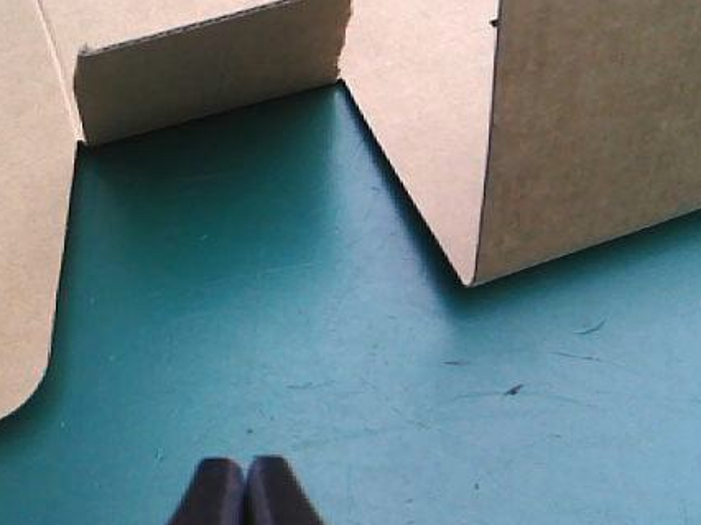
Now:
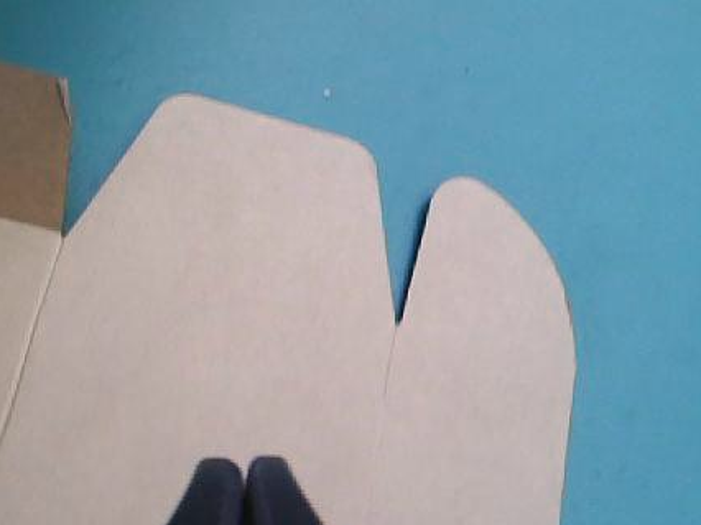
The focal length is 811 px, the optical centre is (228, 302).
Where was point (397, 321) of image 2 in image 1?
out of view
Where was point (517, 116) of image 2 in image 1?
out of view
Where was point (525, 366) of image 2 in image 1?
out of view
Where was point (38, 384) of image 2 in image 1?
out of view
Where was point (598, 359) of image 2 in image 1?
out of view
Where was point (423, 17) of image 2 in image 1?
out of view
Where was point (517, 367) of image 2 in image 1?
out of view
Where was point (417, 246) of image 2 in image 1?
out of view
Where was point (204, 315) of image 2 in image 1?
out of view
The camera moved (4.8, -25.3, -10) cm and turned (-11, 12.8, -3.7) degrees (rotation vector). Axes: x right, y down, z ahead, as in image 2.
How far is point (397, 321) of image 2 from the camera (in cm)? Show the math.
Match in image 1: out of view, so can't triangulate
Depth ≈ 44.2 cm
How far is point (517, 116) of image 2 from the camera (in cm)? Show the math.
Match in image 1: out of view, so can't triangulate
Depth ≈ 49.0 cm
